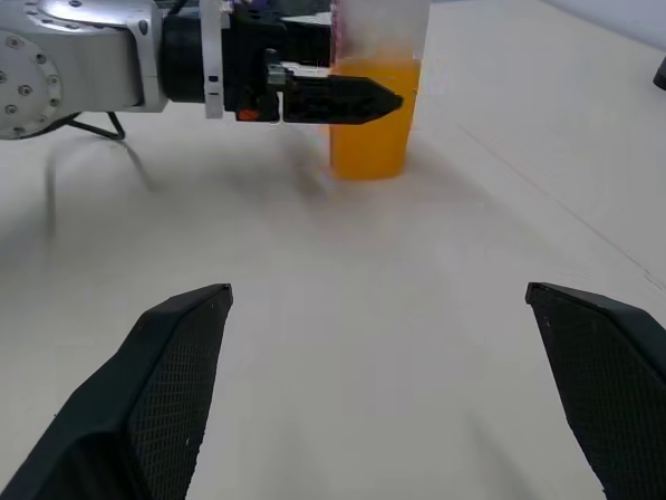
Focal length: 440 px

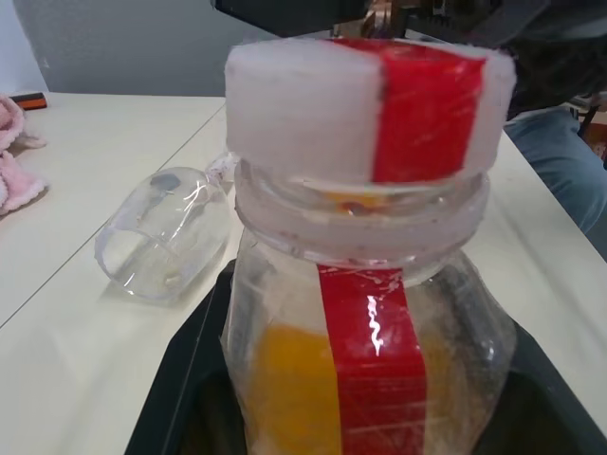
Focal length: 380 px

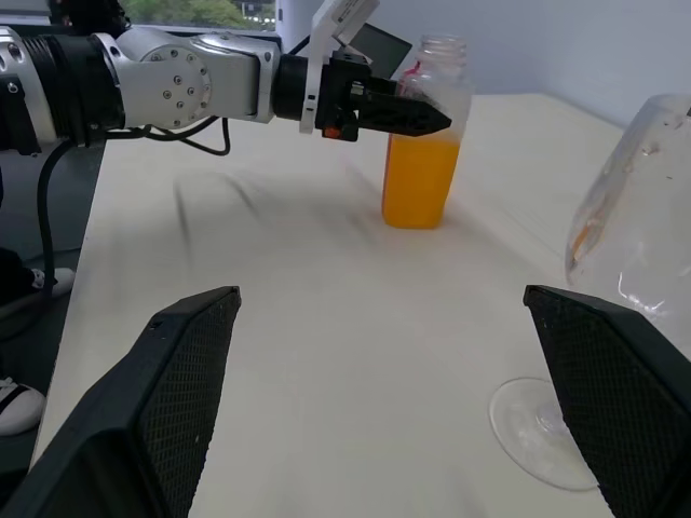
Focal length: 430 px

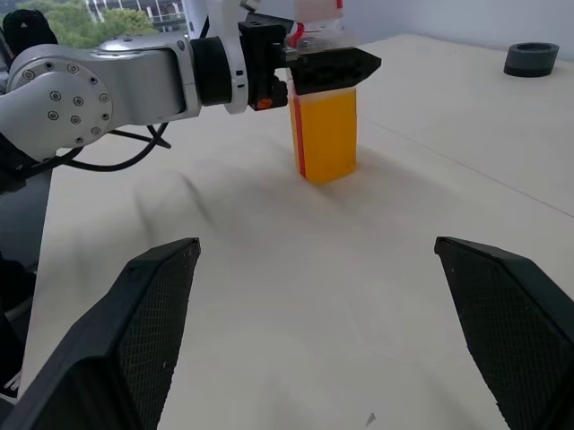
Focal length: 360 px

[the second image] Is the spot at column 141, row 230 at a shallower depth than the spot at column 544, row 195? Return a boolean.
True
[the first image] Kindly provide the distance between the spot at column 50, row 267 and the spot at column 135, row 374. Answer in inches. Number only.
9.7
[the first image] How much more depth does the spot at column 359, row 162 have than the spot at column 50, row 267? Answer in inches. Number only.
2.3
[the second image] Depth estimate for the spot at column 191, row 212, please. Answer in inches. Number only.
9.9
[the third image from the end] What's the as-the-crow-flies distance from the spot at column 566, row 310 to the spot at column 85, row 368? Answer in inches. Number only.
11.4
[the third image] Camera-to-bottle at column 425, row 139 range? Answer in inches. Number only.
13.4
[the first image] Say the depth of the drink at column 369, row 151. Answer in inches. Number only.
12.4
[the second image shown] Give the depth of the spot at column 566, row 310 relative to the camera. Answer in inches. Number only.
9.2
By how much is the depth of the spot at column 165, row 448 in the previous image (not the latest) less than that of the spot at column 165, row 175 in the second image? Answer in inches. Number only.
7.5
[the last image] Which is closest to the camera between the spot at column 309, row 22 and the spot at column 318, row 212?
spot at column 309, row 22
